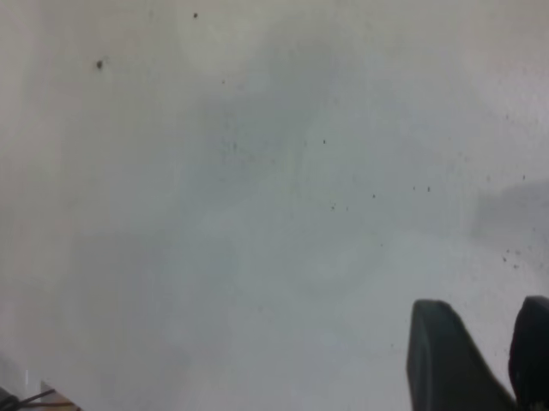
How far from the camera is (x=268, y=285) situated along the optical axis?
0.837 feet

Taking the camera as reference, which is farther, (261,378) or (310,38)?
(261,378)

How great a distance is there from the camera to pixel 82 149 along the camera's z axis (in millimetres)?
293

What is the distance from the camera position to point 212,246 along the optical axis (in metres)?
0.266

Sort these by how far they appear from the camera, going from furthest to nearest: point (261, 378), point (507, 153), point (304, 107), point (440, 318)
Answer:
point (261, 378) > point (304, 107) > point (507, 153) > point (440, 318)

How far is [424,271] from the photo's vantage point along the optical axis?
0.214m

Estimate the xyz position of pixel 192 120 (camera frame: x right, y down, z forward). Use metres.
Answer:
(-0.037, -0.043, 0.251)

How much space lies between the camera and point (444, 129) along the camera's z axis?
196mm

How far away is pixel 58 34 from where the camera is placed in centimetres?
27.9

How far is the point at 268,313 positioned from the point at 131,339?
0.337 ft

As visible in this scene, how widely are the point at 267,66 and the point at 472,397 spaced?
0.173m

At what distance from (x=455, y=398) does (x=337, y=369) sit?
17.4cm

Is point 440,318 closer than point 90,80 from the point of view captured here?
Yes

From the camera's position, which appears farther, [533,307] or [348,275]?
[348,275]

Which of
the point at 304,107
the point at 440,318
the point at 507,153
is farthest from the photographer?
the point at 304,107

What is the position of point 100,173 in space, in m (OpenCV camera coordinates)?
(-0.094, -0.020, 0.291)

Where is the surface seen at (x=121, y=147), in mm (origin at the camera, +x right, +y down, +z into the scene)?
(-79, -33, 279)

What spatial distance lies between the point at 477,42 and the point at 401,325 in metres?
0.117

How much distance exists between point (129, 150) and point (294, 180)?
9.8 centimetres

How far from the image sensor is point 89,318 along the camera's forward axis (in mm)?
330

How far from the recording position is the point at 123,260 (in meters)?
0.301

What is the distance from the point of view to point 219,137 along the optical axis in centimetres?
24.6

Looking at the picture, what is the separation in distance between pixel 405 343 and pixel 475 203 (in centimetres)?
7.0
